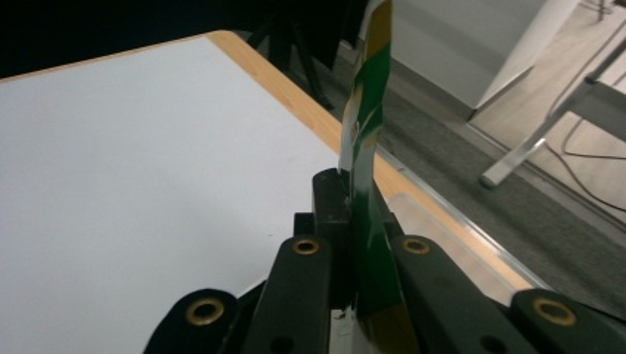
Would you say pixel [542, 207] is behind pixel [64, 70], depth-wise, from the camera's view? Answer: yep
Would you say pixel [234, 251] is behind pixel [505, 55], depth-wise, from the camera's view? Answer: nope
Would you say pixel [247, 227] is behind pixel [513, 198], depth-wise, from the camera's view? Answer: nope
